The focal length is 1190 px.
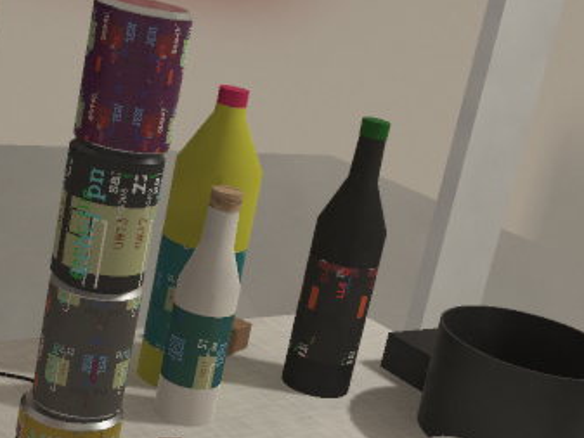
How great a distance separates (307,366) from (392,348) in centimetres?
15.8

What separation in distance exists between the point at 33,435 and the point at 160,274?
291 mm

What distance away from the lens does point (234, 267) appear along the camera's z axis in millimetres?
1121

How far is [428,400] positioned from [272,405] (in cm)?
16.5

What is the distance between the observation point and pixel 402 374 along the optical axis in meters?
1.379

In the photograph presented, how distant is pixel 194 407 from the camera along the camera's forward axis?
1.135 metres

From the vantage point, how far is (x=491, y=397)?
46.16 inches

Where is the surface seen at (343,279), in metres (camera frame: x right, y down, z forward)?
(0.054, 0.064, 1.243)

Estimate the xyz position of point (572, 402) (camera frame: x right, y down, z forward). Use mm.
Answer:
(277, 181, 1164)

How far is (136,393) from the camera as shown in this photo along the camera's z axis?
3.894 ft

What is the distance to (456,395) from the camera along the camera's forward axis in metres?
1.199

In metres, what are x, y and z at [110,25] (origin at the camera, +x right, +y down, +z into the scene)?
(-0.131, -0.140, 0.866)

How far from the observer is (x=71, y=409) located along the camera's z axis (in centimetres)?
93.7

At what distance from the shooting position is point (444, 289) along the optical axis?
290.0 centimetres

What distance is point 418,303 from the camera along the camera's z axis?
289.3 cm

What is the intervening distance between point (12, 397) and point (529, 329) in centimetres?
58.2
